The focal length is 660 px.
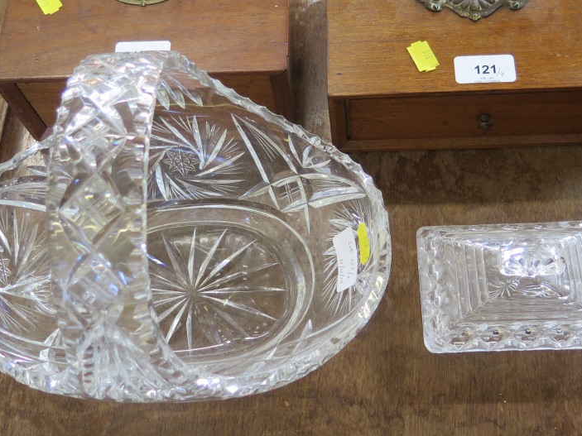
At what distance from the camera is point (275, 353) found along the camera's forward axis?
0.60 m

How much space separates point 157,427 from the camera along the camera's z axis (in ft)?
2.19

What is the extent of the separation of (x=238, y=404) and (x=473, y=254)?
285 millimetres

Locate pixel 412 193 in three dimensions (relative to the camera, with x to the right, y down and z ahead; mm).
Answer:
(139, -28, 753)

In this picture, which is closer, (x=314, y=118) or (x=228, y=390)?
(x=228, y=390)

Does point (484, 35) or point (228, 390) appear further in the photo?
point (484, 35)

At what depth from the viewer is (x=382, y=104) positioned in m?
0.69

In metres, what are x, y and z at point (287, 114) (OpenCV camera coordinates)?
(0.00, -0.12, 0.75)

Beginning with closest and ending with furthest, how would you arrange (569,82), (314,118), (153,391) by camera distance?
(153,391) < (569,82) < (314,118)

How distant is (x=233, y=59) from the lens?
0.68 metres

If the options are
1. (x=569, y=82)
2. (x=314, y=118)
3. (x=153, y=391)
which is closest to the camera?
(x=153, y=391)

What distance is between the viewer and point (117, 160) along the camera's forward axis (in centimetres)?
48

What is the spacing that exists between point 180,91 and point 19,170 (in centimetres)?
19

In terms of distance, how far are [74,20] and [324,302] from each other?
407 millimetres

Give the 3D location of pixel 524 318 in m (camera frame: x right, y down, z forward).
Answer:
(0.23, 0.10, 0.65)

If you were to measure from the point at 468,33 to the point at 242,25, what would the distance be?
0.24 metres

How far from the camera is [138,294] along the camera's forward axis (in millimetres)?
455

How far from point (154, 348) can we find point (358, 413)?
275 mm

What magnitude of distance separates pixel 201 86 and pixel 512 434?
1.48 ft

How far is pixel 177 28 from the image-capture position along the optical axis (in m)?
0.70

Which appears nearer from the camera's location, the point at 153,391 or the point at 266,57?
the point at 153,391

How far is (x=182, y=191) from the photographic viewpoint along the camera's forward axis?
2.40ft

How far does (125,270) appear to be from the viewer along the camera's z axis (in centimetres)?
46
